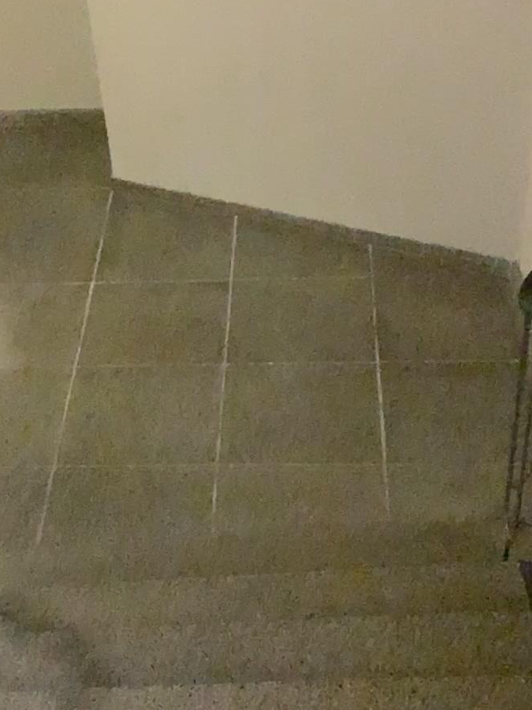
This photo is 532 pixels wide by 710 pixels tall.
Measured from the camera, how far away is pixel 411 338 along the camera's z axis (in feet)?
16.4

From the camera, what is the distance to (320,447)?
4.52 meters

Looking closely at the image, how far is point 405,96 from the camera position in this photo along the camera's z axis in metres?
4.94

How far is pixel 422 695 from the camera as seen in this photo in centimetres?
299

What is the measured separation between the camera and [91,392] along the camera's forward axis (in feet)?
15.8

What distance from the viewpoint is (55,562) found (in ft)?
12.8

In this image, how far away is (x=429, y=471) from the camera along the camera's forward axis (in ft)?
14.3
